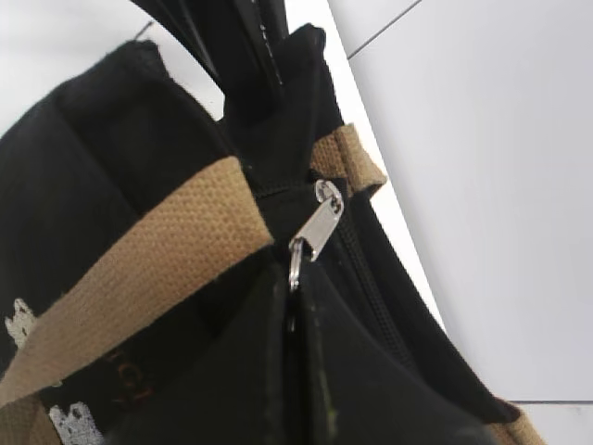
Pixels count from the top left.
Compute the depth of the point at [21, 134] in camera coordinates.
14.4 centimeters.
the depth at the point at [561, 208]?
38.9 centimeters.
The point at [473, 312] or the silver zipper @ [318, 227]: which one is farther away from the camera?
The point at [473, 312].
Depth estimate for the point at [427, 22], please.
46.5 centimeters.
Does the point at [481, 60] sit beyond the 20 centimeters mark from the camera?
Yes.
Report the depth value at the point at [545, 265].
40.0 centimeters.
